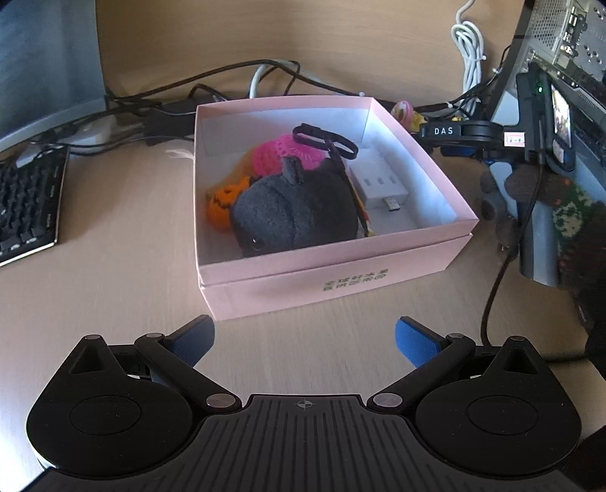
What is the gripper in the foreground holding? Nothing, it's open and empty.
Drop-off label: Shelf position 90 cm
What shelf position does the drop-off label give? The label gives a shelf position of 90 cm.
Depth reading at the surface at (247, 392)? 0.159 meters
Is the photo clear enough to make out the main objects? Yes, the scene is well lit and the main objects are easy to make out.
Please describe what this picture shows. An open black gripper with blue pads faces a pink box of soft toys and a white device on a wooden desk, with a keyboard, monitor, cables and other equipment around it.
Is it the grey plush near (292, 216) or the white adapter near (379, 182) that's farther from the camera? the white adapter
